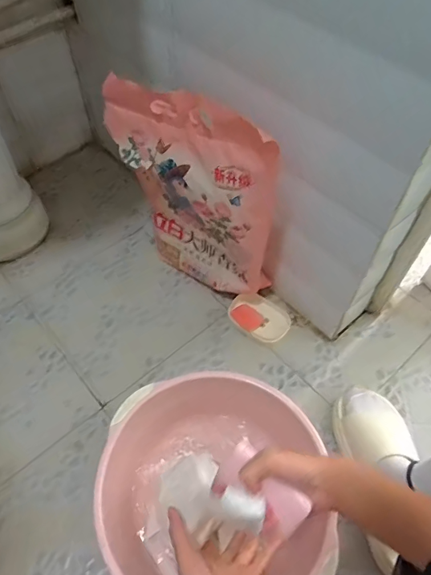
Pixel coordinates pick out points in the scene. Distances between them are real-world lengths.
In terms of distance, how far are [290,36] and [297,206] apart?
0.830 ft

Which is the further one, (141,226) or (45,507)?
(141,226)

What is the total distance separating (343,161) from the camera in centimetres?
53.7

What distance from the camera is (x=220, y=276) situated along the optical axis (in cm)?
82.3

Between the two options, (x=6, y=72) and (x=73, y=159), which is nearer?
(x=6, y=72)

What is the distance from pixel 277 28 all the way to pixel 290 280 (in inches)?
17.15

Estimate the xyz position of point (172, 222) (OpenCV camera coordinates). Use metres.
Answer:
(-0.085, -0.128, 0.836)

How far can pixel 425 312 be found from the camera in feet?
2.866

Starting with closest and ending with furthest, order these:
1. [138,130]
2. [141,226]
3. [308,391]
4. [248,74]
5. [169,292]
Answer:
1. [248,74]
2. [138,130]
3. [308,391]
4. [169,292]
5. [141,226]

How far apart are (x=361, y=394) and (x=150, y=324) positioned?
408 mm

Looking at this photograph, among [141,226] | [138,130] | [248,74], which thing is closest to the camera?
[248,74]

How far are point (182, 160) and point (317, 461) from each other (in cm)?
45.0

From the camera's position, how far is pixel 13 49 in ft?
2.869

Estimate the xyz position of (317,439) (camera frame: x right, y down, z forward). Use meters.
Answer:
(0.142, 0.212, 0.589)

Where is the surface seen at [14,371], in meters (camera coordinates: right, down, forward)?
(-0.375, 0.156, 0.788)

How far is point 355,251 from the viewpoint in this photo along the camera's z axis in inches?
25.03

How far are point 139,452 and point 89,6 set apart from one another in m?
0.839

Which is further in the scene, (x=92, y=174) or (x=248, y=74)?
(x=92, y=174)

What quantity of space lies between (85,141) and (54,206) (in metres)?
0.195

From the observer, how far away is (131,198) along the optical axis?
3.288 ft

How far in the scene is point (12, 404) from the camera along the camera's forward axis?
2.505 feet

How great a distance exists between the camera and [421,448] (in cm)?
70.2

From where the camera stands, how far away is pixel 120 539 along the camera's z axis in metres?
0.541
